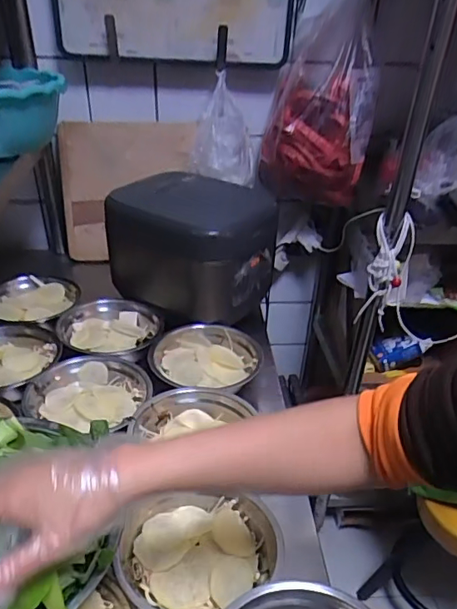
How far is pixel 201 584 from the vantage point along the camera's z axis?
52.3cm

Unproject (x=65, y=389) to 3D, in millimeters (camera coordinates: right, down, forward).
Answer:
(-270, 144, 829)

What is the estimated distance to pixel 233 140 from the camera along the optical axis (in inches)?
47.88

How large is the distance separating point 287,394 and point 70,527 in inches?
46.50

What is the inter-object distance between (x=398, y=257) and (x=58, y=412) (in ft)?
2.250

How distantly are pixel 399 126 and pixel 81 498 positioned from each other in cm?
108.7

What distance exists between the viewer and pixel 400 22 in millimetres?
1077

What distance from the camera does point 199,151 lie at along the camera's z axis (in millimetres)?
1182

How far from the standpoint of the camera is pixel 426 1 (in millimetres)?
1075

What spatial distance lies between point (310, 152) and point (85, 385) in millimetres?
678

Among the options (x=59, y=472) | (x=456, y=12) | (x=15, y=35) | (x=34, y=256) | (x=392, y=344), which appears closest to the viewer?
(x=59, y=472)

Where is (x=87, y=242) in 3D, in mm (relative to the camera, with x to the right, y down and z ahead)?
(-360, -147, 1347)

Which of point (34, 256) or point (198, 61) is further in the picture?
point (34, 256)

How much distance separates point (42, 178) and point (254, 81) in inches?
20.92

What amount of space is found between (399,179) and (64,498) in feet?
2.822

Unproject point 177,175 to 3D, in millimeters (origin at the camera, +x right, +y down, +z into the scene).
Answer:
(-104, -248, 1097)

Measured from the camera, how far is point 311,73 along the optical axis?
1.120 metres

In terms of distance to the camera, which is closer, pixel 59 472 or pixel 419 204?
pixel 59 472

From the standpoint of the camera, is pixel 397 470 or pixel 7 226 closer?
pixel 397 470

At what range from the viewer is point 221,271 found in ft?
3.023

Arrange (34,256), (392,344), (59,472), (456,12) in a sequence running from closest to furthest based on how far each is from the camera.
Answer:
(59,472) → (456,12) → (392,344) → (34,256)

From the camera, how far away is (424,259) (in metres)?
1.112

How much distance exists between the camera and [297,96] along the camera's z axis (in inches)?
44.15
